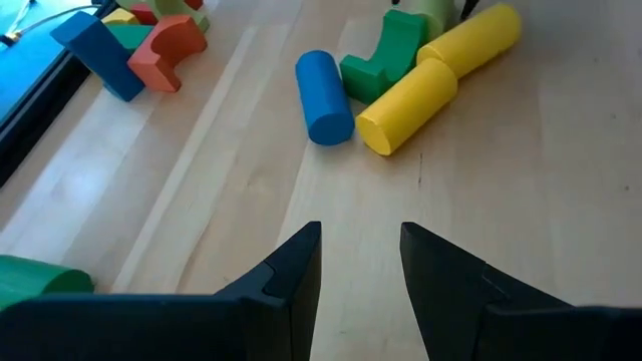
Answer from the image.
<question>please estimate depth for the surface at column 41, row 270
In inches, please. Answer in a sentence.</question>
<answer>The surface at column 41, row 270 is at a depth of 7.0 in.</answer>
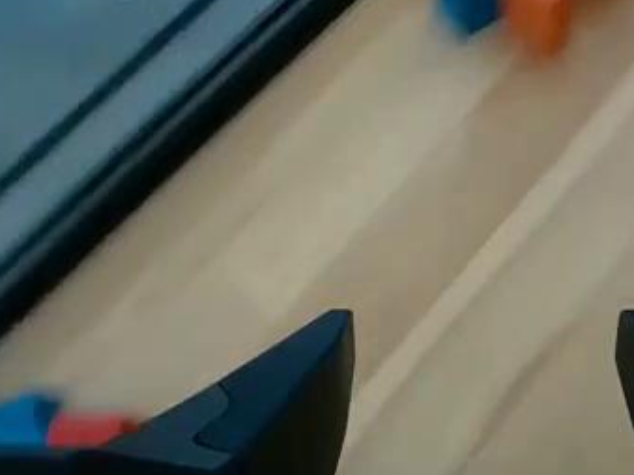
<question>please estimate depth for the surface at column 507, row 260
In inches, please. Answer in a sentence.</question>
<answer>The surface at column 507, row 260 is at a depth of 9.0 in.</answer>
